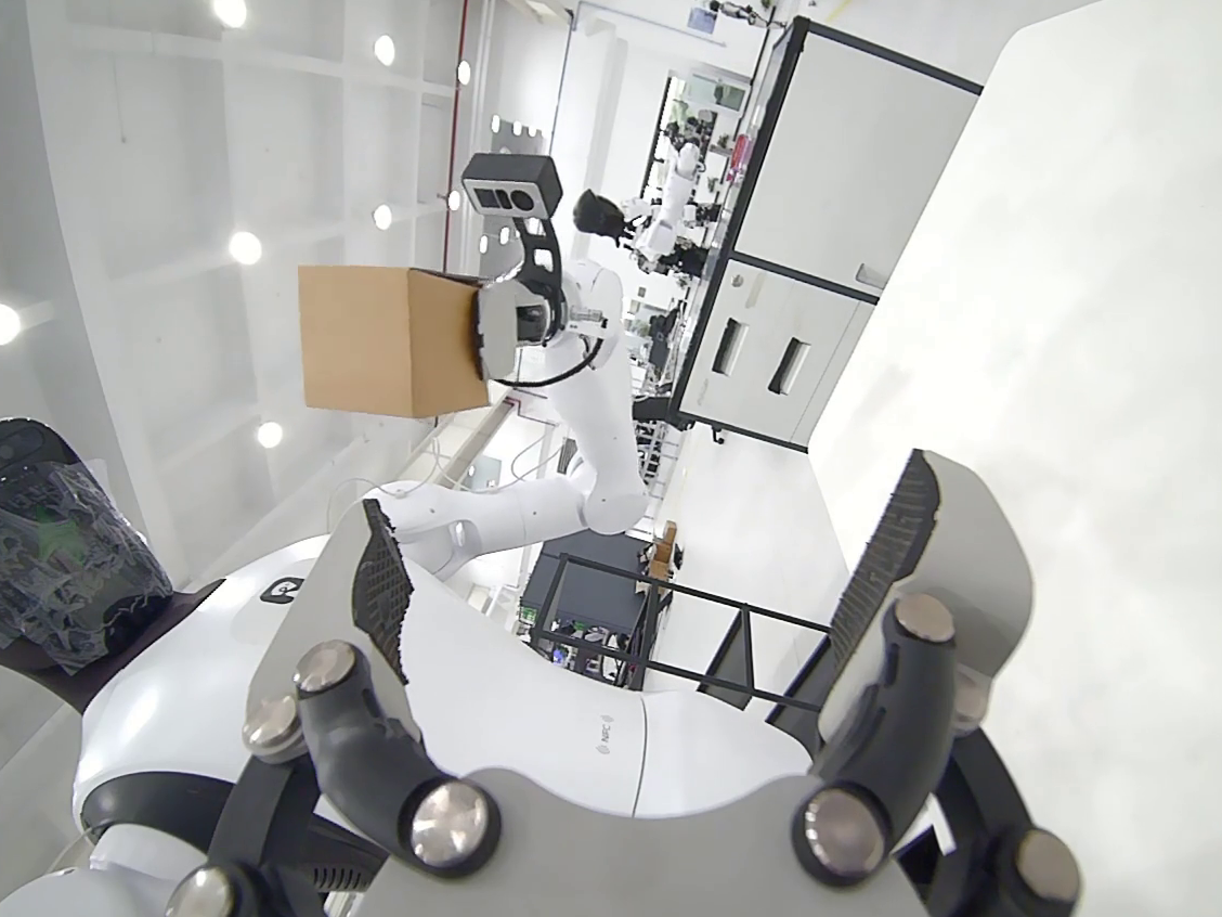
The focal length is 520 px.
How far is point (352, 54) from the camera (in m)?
4.304
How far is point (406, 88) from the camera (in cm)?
483.6
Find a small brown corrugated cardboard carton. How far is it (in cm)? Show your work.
Position in the image: (388, 338)
Opposite edges: (394, 268), (394, 414)
Size in the image = 414 − 268 = 146 px
True size ≈ 7.7 cm
Distance = focal length × true size / size in the image = 520 × 7.7 / 146 = 27.4 cm
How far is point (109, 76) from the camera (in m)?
2.788
